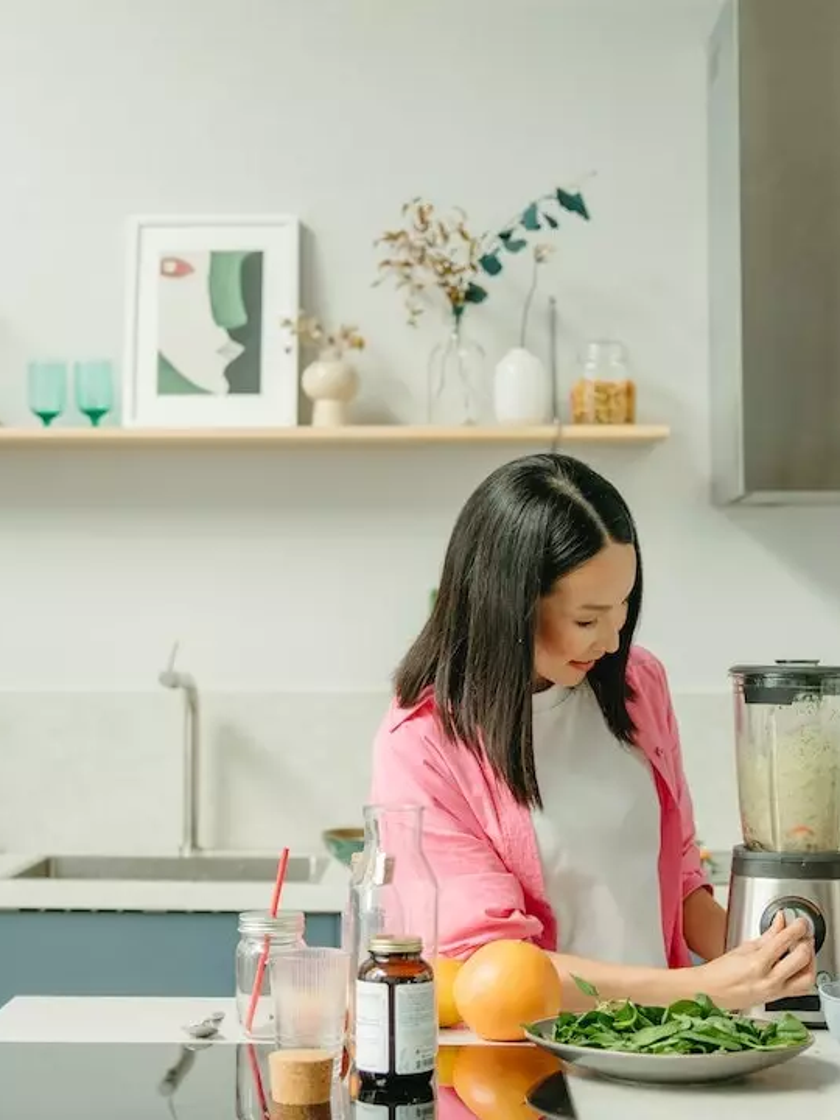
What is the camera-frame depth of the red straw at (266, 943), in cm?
159.6
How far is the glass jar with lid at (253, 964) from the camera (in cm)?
159.1
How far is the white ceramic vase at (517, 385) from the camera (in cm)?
342.0
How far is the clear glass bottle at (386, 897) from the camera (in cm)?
151.8
